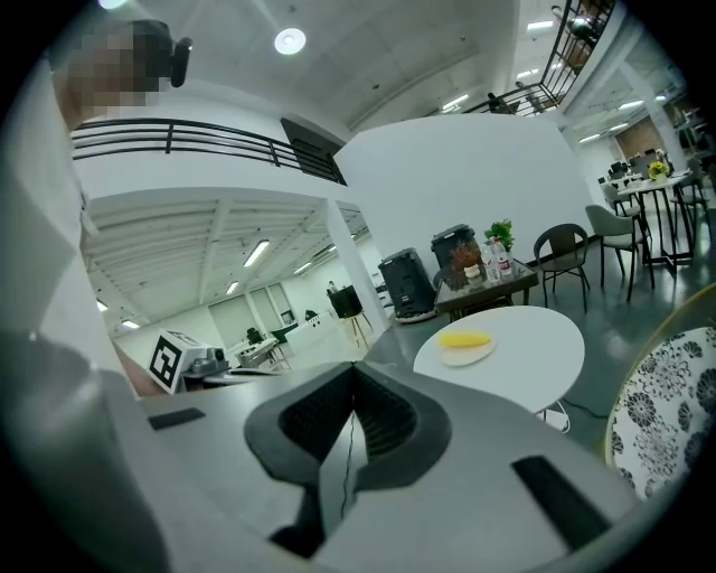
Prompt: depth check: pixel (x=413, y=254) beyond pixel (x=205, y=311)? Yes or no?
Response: No.

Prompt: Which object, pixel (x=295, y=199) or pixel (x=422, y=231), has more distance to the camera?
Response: pixel (x=422, y=231)

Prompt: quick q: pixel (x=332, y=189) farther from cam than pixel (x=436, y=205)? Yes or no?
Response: Yes.

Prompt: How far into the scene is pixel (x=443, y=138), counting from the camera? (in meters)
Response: 2.13

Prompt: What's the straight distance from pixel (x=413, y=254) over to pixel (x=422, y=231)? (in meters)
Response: 0.70

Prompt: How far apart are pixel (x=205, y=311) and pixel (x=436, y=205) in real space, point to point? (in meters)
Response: 7.21

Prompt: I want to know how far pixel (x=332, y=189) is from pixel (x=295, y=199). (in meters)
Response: 0.93

